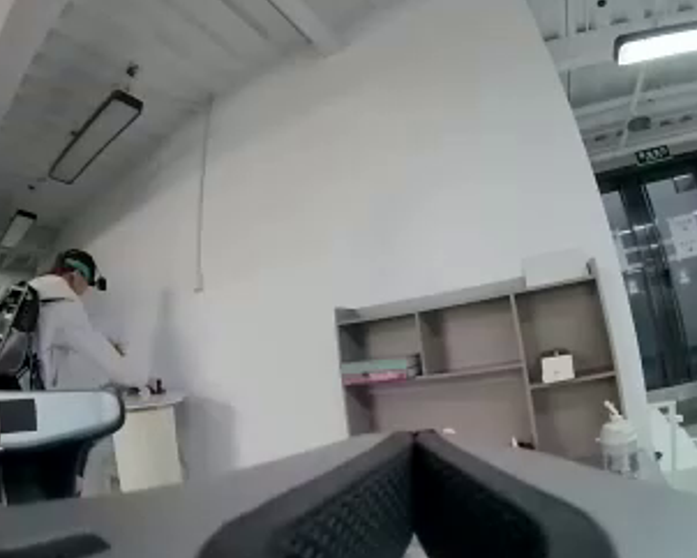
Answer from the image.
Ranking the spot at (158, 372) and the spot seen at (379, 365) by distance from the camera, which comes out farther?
The spot at (158, 372).
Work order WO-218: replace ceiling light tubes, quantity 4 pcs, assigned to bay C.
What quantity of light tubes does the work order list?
4 pcs
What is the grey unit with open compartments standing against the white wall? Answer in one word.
Shelf
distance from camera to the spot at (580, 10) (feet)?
4.8ft or so.
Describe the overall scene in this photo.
This is an indoor room with a tall white wall, a pale ceiling and long rectangular lights. A person wearing a head-mounted device and a backpack stands at a small stand on the left, and a mostly empty grey shelf unit is on the right. Dark gripper jaws show at the bottom edge, and there are glass doors at the far right.
